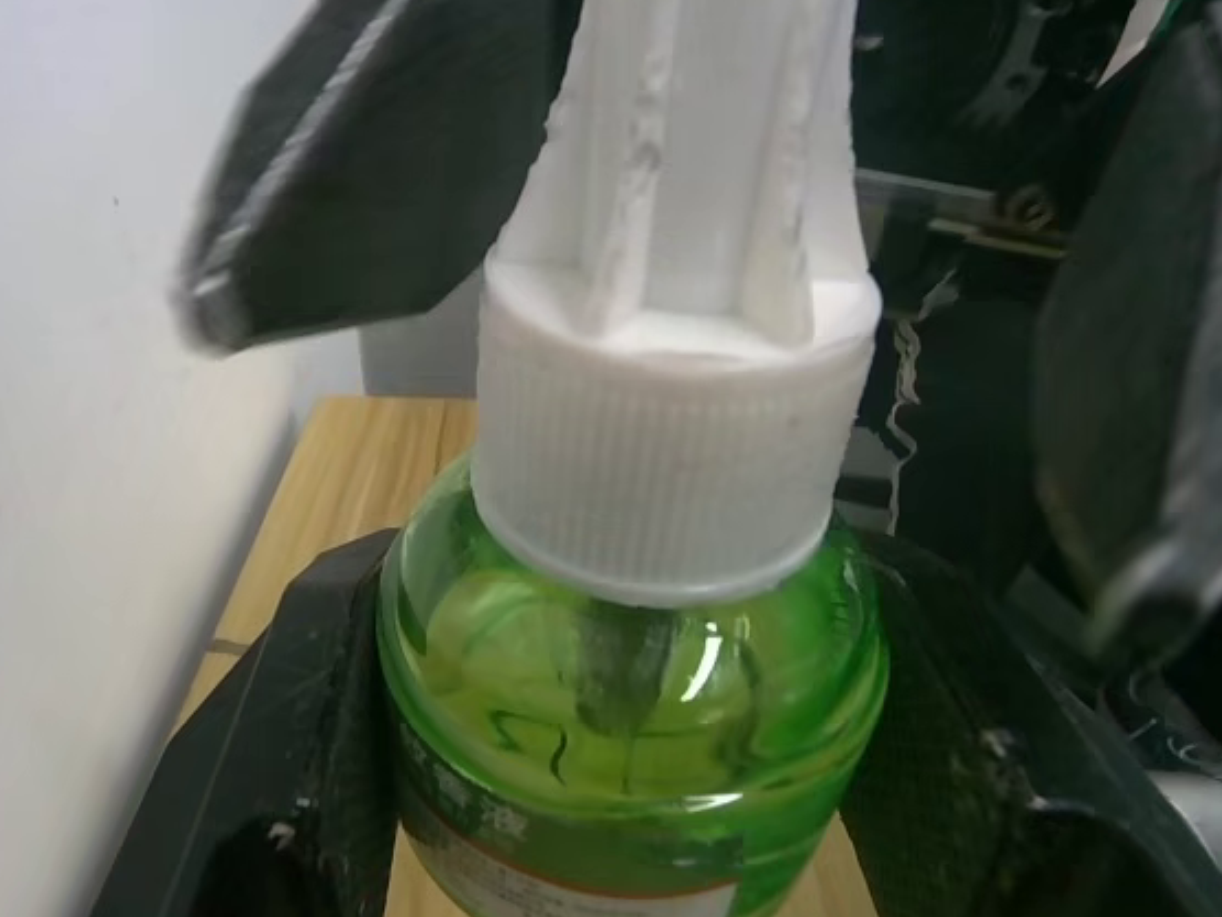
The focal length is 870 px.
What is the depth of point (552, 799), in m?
0.061
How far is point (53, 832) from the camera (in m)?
0.297
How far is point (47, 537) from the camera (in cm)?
29.2
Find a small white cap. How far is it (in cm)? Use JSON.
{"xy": [680, 311], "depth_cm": 5.4}
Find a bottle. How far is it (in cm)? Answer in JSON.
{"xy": [636, 658], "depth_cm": 5.9}
